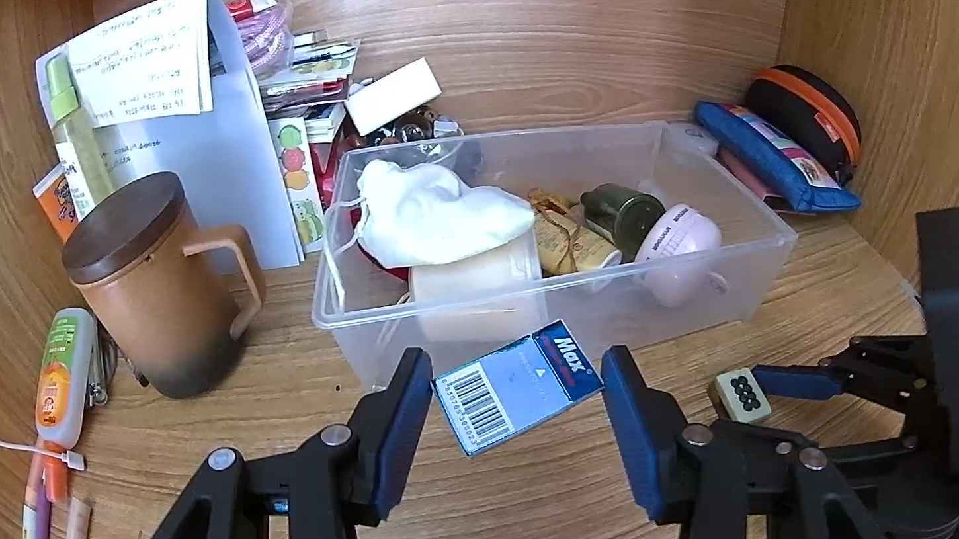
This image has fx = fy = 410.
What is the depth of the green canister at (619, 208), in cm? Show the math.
Actual span ≈ 3.7 cm
Opposite edges: (601, 235), (633, 189)
Span in pixels = sqrt((633 - 601)^2 + (235 - 189)^2) = 56 px
Distance from the camera = focal length * actual span / span in pixels = 410 * 3.7 / 56 = 27.1 cm
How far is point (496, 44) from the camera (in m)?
0.346
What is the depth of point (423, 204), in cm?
19.1
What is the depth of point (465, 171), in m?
0.300
